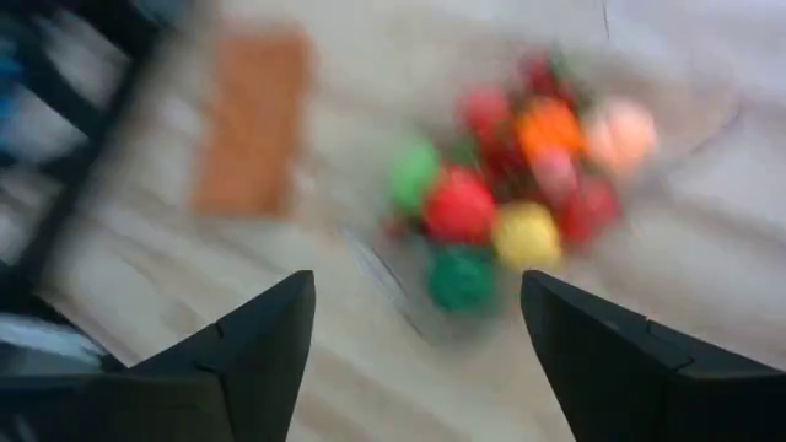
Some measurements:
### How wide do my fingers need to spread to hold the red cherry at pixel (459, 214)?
53 mm

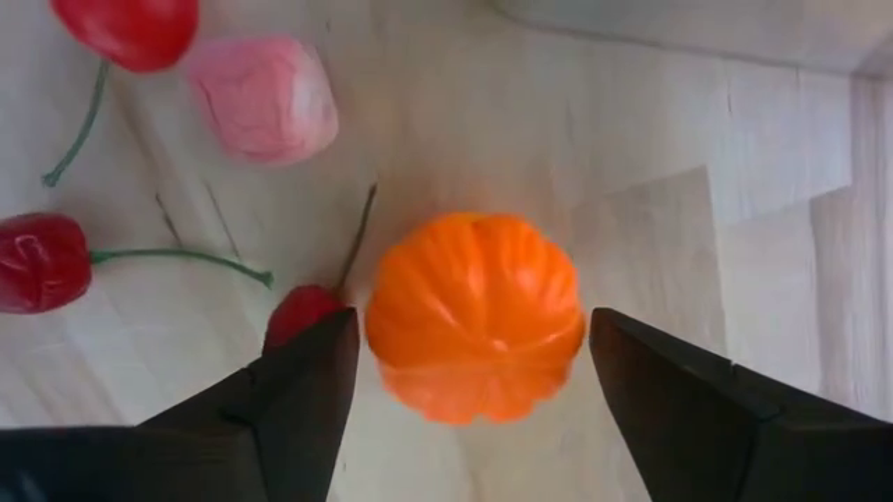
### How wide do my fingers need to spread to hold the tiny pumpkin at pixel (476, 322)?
49 mm

